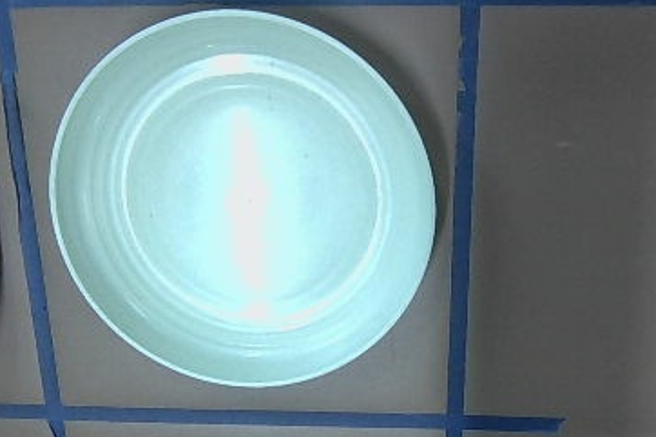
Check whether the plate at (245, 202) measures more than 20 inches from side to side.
no
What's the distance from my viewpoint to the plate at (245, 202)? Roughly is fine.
0.45 metres
